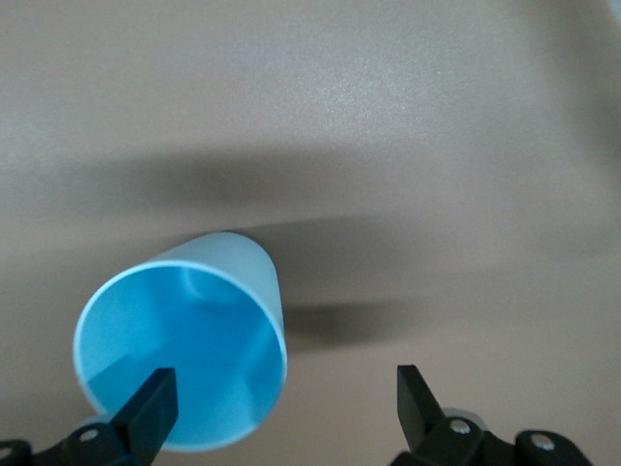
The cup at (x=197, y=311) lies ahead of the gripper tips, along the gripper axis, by 5.3 centimeters.
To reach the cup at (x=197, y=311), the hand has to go left.
